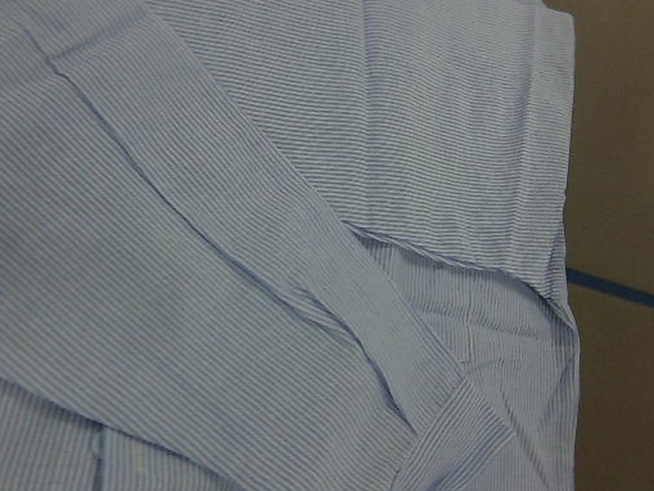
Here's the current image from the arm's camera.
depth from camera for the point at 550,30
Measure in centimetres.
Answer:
~43.9 cm.
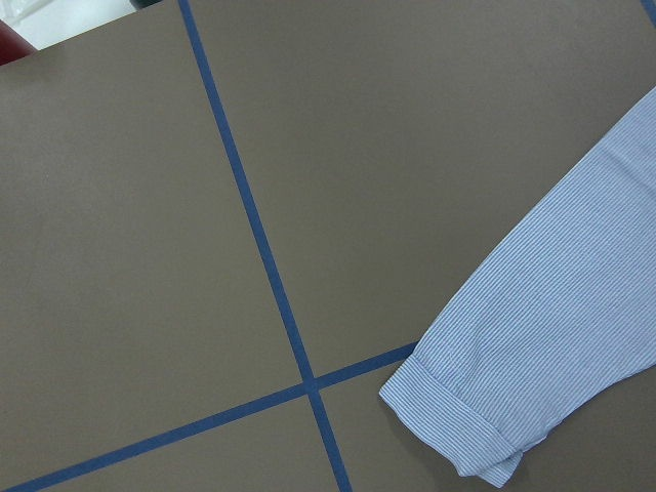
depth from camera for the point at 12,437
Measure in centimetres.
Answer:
~41.6 cm.
